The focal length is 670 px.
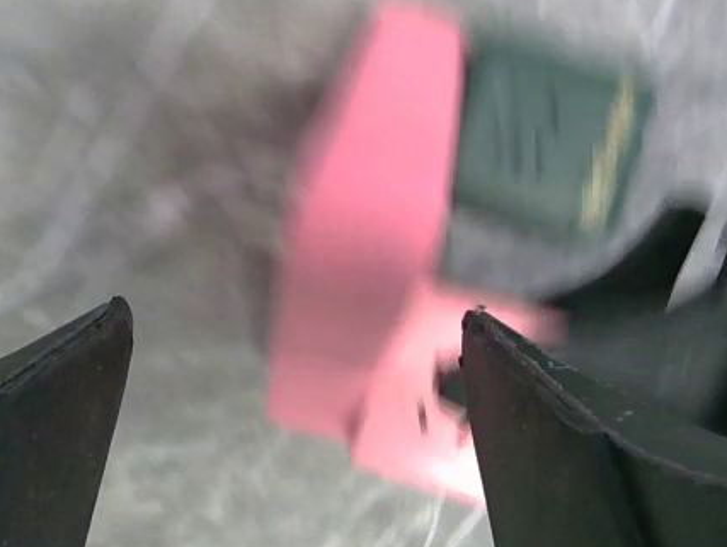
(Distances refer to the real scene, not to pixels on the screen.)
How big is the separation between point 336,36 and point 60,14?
3.65 inches

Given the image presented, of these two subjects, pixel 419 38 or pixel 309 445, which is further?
pixel 309 445

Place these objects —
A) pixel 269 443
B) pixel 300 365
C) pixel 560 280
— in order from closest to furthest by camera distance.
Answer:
pixel 300 365 < pixel 269 443 < pixel 560 280

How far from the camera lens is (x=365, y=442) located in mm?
202

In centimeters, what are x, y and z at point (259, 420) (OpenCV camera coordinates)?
(-4.4, 6.1, 28.0)

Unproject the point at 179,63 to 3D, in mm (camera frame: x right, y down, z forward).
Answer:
(-60, -68, 209)

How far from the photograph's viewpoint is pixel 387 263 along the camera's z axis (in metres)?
0.15

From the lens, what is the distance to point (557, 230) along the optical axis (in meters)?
0.20

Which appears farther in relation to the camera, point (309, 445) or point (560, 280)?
point (560, 280)

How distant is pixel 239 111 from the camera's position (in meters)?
0.23

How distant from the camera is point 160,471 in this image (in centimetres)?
26.4

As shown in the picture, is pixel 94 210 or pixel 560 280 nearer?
pixel 94 210

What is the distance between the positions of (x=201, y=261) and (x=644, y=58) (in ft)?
0.75

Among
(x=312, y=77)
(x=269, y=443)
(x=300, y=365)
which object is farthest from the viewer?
(x=269, y=443)

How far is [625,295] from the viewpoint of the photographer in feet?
0.77

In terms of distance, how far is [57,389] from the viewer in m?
0.11

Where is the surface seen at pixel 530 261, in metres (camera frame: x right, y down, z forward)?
(0.081, -0.006, 0.330)

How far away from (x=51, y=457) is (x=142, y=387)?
0.14 metres

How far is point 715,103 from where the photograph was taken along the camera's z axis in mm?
360

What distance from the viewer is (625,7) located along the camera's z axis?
0.989 feet

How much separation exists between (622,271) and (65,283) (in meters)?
0.20

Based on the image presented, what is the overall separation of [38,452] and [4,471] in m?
0.01

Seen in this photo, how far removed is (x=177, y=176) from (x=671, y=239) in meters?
0.18
